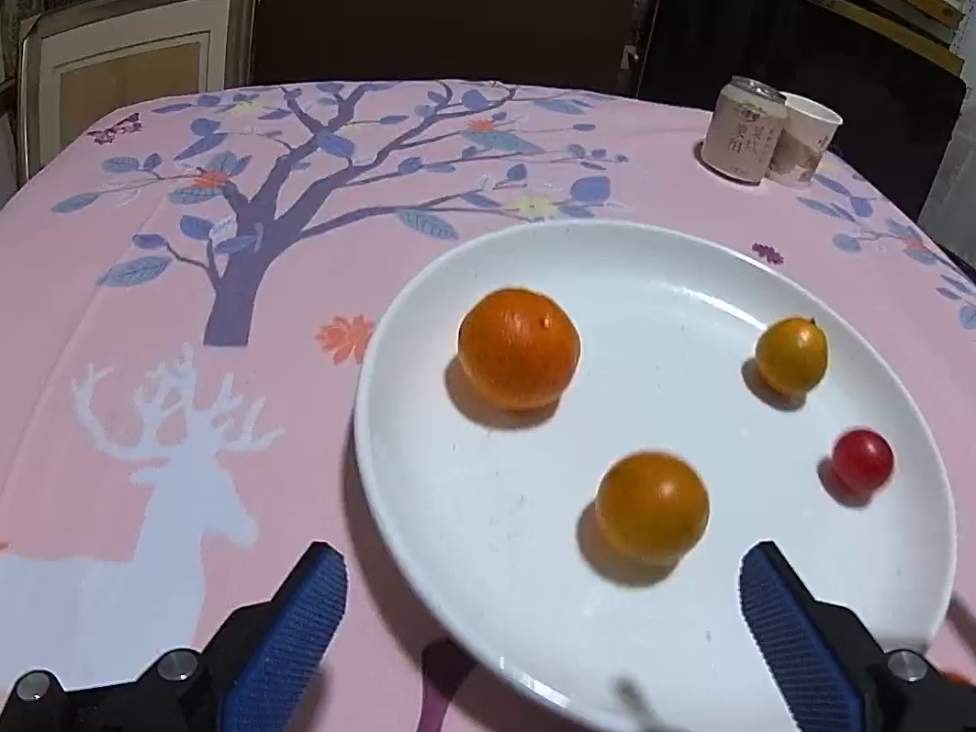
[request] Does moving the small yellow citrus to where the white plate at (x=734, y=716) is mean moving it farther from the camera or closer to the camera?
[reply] Closer
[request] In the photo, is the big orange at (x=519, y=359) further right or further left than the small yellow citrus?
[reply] Left
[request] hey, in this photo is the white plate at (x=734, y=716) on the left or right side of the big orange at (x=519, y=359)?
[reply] Right
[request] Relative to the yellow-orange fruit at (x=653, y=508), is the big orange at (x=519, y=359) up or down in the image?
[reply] Up
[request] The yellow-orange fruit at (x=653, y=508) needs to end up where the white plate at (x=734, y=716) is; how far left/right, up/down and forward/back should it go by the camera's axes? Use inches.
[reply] 0.9 inches to the right; 2.4 inches down; 1.1 inches back
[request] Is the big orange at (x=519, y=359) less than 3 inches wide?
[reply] Yes
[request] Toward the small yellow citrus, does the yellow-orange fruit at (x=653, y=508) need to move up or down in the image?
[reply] Up
